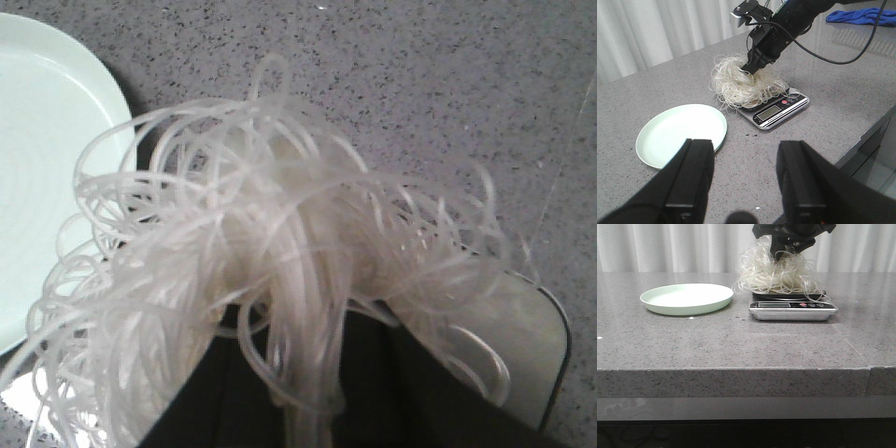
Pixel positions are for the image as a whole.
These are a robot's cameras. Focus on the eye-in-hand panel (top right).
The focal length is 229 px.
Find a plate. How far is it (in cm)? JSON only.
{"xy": [676, 133], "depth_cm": 49.3}
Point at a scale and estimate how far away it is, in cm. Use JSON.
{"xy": [777, 110], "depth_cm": 49.6}
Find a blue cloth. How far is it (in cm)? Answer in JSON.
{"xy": [860, 17], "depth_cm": 93.1}
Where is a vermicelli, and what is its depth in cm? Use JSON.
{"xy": [746, 87], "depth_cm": 50.3}
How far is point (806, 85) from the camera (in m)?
0.604
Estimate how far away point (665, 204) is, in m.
0.073
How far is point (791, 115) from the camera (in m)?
0.512
